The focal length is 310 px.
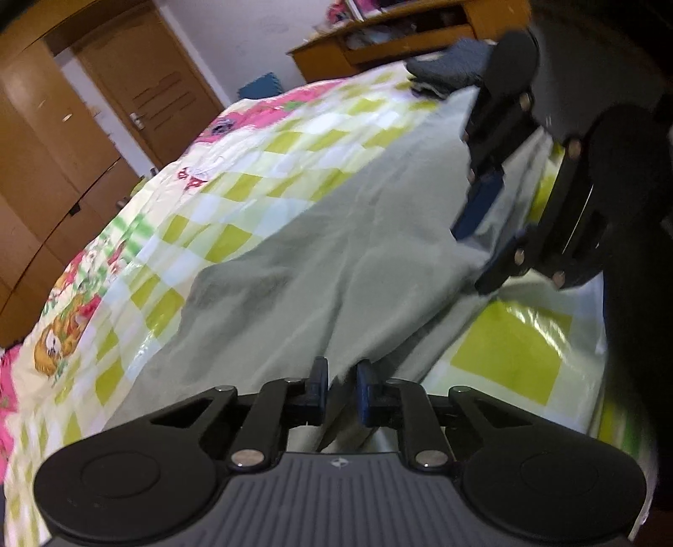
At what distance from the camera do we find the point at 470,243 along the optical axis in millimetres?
192

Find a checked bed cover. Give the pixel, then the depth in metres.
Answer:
[252,160], 0.506 metres

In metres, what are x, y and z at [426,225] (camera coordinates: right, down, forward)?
(0.063, -0.046, 0.211)

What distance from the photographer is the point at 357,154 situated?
1.169 feet

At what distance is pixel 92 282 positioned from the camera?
0.64m

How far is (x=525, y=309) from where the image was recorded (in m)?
0.15

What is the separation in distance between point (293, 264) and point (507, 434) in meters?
0.21

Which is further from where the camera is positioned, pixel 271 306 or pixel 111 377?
pixel 111 377

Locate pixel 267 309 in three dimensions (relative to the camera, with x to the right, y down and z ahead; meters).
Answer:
(-0.054, 0.015, 0.233)

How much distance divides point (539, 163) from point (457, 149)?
0.268ft

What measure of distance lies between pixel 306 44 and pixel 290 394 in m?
1.65

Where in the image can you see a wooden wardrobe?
(50, 147)

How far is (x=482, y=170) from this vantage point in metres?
0.16

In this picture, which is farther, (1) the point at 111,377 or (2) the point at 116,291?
(2) the point at 116,291

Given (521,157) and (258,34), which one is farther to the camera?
(258,34)

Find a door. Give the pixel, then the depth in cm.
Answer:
[147, 97], 192.3 cm

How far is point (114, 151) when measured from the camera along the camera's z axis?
1572mm

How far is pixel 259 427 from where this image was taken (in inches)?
2.79

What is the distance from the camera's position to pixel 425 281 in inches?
7.08

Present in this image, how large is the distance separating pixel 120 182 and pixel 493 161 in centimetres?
229.7
